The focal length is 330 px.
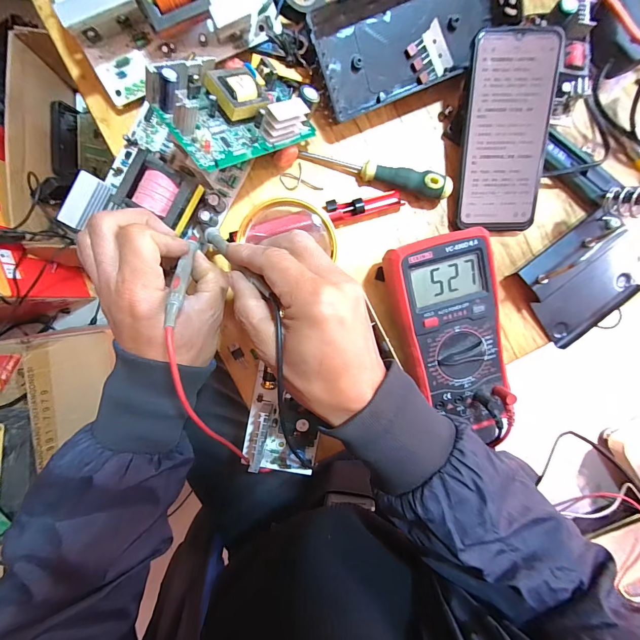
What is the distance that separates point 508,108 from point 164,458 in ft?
1.353

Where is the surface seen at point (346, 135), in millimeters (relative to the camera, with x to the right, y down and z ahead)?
(26, -180, 326)

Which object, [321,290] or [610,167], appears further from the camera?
[610,167]

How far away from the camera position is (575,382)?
1024 millimetres

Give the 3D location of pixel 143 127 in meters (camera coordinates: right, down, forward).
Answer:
(-0.163, -0.179, 0.310)

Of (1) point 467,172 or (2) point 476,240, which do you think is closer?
(2) point 476,240

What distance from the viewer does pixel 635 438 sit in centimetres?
87.4

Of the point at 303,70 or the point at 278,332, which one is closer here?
the point at 278,332

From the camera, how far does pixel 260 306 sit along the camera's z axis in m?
0.225

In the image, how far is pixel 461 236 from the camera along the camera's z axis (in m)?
0.285

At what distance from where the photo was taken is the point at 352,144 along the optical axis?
0.327 m

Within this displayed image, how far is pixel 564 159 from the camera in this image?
0.325m

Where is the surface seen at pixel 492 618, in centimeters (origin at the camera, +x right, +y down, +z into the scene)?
(10.8, 18.7, 21.0)

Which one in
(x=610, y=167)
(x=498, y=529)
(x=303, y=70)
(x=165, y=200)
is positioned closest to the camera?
(x=498, y=529)

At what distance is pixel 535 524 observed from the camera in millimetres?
234

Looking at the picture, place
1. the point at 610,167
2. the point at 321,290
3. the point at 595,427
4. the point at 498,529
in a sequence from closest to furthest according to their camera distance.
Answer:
1. the point at 321,290
2. the point at 498,529
3. the point at 610,167
4. the point at 595,427

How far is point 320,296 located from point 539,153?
10.57 inches

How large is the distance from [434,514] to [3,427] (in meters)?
0.607

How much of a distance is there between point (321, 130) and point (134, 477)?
335mm

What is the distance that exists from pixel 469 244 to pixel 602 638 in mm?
268

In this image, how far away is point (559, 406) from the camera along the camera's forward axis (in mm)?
1063

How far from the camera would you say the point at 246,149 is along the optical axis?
0.265 meters

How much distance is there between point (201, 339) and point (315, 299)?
0.361 feet
